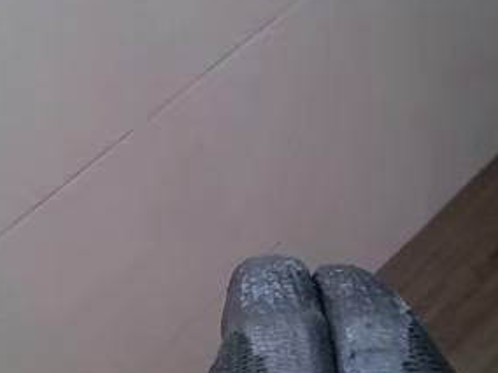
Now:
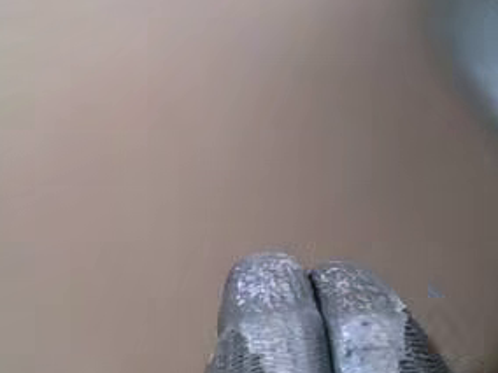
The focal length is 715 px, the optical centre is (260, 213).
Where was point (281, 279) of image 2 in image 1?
moved
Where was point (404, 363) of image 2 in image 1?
on the gripper
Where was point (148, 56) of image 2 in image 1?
out of view
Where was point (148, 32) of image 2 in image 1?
out of view
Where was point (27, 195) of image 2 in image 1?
out of view
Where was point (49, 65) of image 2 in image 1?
out of view
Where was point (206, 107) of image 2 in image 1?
out of view
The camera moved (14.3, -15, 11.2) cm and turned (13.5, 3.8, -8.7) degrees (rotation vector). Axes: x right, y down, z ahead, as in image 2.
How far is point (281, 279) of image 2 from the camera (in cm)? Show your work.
Same point in image 1: it moved, so can't triangulate
Depth ≈ 8.4 cm
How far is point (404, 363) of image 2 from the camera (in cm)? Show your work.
Same point in image 1: it moves with the camera, so can't triangulate
Depth ≈ 6.8 cm
